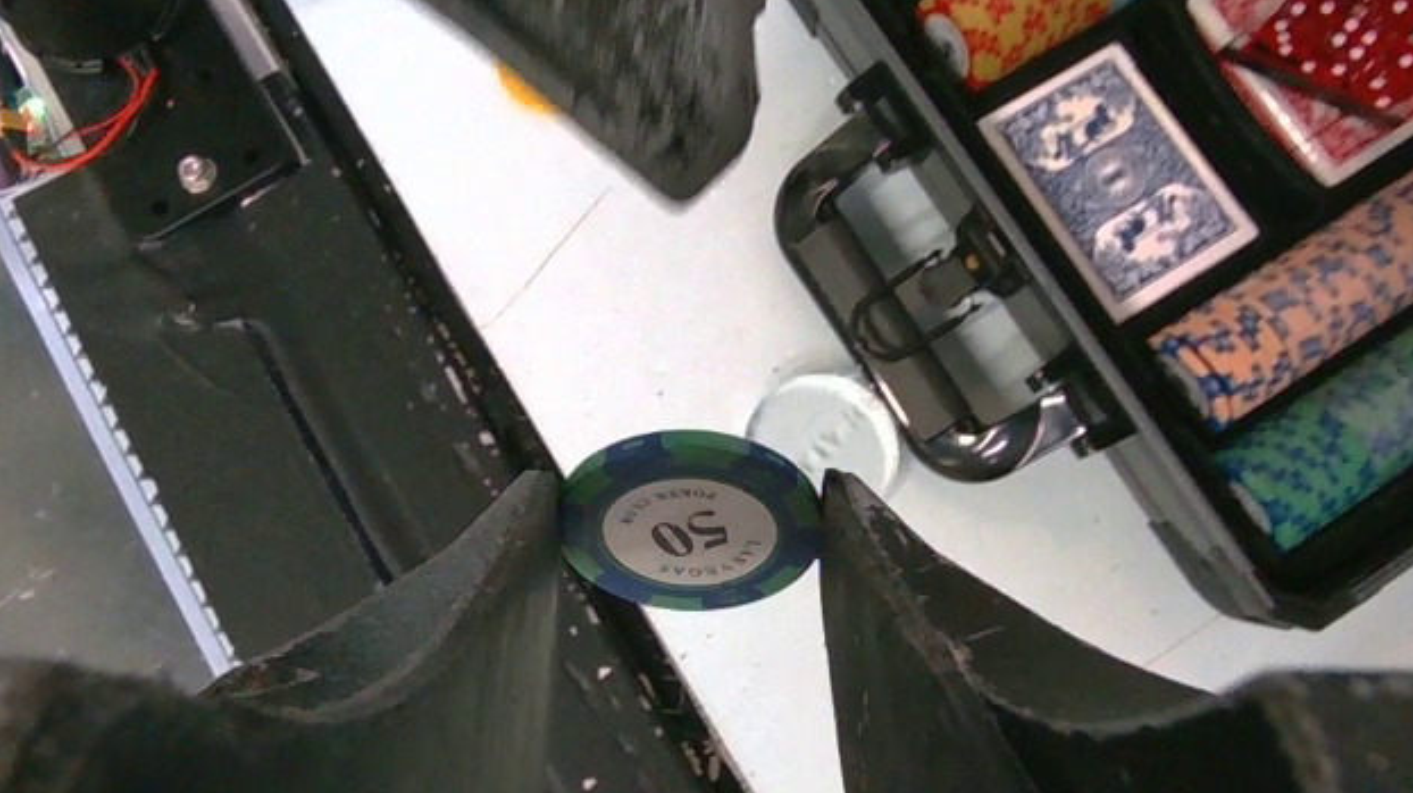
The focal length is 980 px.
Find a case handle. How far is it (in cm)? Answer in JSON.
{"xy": [966, 446], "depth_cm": 34.7}
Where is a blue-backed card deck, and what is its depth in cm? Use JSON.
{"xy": [1139, 207], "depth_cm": 35.7}
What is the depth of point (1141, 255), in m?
0.35
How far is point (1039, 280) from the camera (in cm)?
32.8
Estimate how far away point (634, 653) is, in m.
0.36
